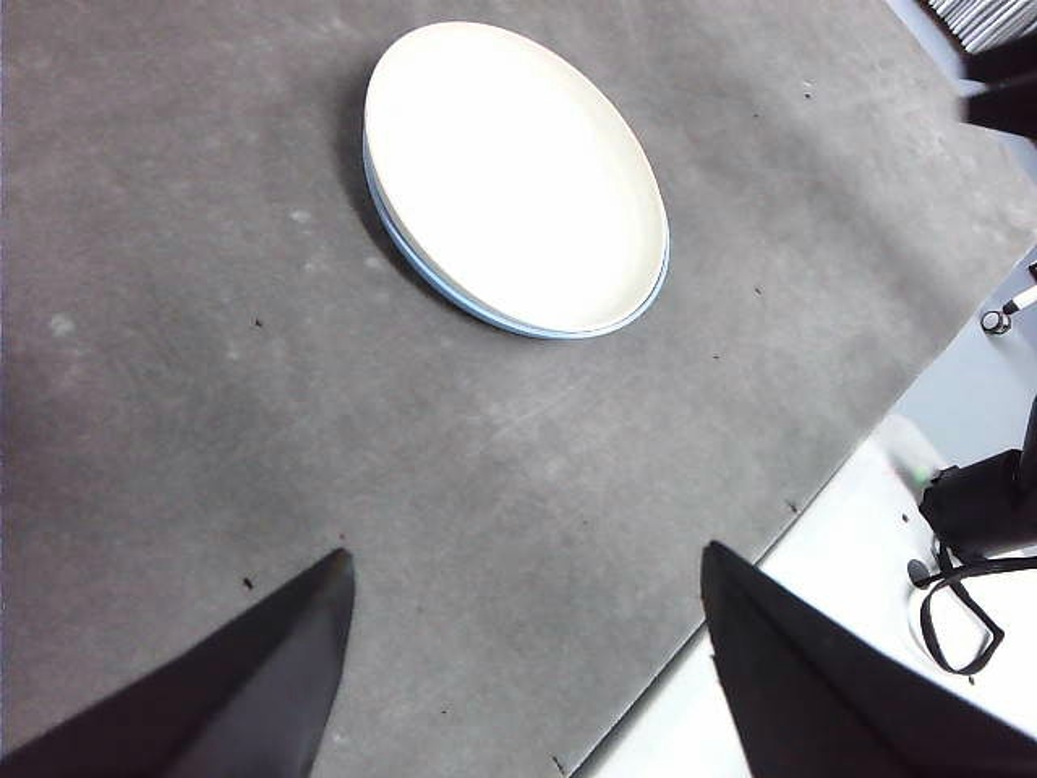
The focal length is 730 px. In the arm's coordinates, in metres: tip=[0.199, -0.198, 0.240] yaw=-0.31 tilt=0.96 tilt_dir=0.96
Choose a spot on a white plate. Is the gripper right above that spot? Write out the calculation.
White plate: at (512, 182)
Going straight down, the gripper lands at: (317, 723)
Gap right in the image ~ 0.072 m
Gap up in the image ~ 0.314 m
Image right, in the arm's axes = (cos(yaw), sin(yaw)) = (cos(-0.31), sin(-0.31)) = (0.952, -0.305)
Image up, in the arm's axes = (-sin(yaw), cos(yaw)) = (0.305, 0.952)
Move = gap right * image right + gap up * image up = 0.072 * (0.952, -0.305) + 0.314 * (0.305, 0.952) = (0.164, 0.277) m
Target = tip + move = (0.199, -0.198) + (0.164, 0.277) = (0.363, 0.079) m
Distance to move = sqrt(0.164**2 + 0.277**2) = 0.322 m
Lined up (within 0.02 m)? 0.322 >= 0.02, so no
